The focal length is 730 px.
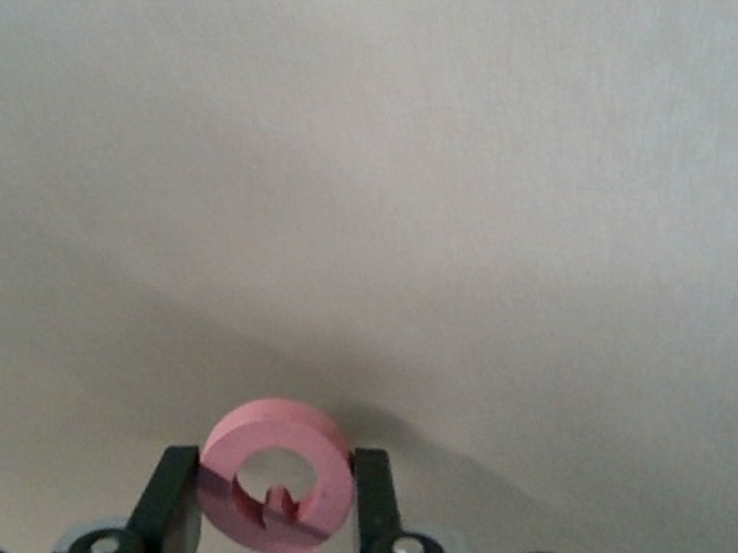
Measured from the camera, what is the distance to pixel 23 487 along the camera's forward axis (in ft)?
0.665

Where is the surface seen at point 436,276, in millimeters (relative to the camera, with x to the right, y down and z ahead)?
(16, 0, 180)

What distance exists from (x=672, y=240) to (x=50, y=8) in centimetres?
15.7

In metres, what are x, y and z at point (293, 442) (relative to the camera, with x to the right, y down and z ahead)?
(-0.015, 0.033, 0.146)

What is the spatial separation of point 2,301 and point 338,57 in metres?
0.108

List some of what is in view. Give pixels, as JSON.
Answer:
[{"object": "pink-red ring-shaped letter", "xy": [280, 444]}]

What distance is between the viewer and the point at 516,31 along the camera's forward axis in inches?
6.41

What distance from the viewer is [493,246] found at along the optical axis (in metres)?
0.177

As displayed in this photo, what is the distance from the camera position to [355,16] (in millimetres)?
164

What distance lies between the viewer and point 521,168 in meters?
0.171

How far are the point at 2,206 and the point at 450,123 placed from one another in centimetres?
11.4

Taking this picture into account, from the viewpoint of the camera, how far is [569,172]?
0.561 ft

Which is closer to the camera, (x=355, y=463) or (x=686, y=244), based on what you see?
(x=355, y=463)

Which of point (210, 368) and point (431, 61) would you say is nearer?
point (431, 61)

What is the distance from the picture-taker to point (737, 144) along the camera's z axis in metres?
0.167

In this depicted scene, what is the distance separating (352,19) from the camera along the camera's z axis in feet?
0.537
